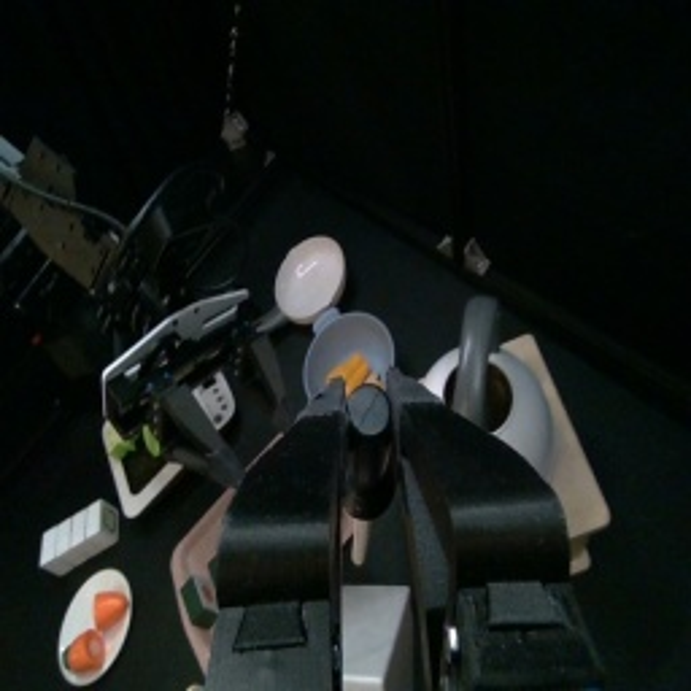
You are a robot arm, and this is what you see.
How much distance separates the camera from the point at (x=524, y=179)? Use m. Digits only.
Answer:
0.458
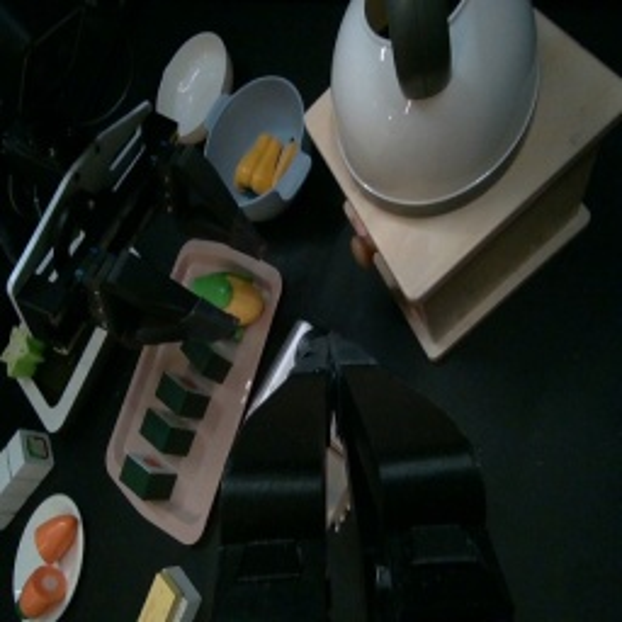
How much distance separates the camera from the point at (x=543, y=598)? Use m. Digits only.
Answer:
0.248
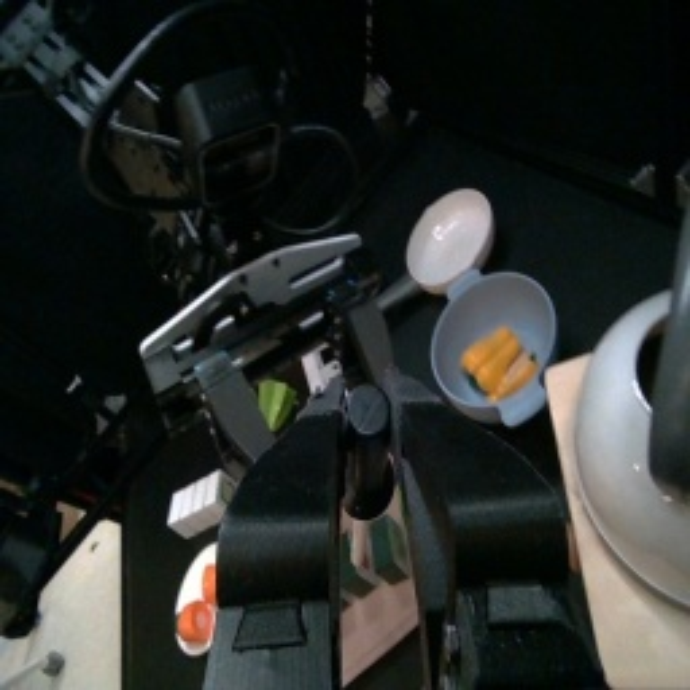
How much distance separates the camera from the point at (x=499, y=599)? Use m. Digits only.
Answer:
0.071
